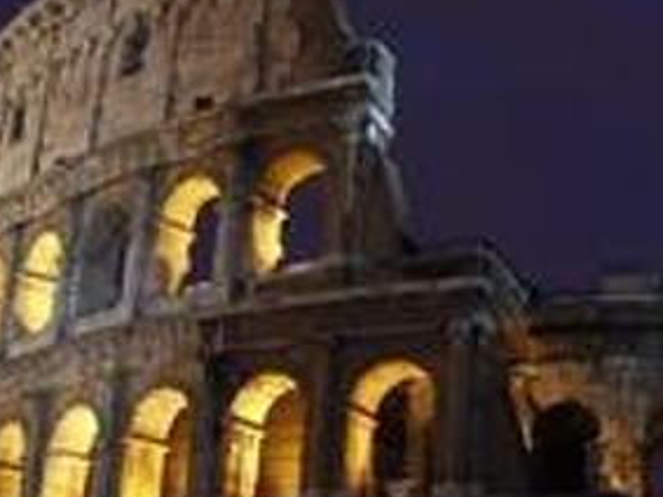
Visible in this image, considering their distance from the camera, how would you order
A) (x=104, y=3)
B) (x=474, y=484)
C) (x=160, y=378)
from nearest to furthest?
(x=474, y=484) < (x=160, y=378) < (x=104, y=3)

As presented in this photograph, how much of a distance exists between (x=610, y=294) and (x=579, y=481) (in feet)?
14.8

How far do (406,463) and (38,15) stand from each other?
17.4 m

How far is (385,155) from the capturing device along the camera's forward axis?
32607 millimetres

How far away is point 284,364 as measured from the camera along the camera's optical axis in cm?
3071

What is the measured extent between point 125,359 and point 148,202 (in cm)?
402

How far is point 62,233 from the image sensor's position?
38.1 metres

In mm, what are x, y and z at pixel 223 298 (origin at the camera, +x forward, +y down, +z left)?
(32705, 1136, 2315)

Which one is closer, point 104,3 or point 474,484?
point 474,484

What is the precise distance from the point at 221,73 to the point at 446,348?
10.5 meters

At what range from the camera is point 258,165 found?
33596 millimetres

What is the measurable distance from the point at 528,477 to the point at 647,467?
4619 millimetres

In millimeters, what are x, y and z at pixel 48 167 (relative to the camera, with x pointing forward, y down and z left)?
(39681, -2026, 7186)

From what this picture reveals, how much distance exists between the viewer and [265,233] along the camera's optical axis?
3383cm

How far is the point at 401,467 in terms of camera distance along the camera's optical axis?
112 ft

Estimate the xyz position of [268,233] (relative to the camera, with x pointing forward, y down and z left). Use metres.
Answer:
(33.92, -0.33, 1.39)

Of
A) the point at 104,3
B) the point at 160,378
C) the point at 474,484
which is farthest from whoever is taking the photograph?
the point at 104,3

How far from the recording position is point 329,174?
32.4m

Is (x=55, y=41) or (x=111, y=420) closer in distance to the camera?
(x=111, y=420)

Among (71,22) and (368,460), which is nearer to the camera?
(368,460)

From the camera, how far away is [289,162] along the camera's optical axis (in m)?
33.7

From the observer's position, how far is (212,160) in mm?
34619

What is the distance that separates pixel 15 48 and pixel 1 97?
1.46 meters
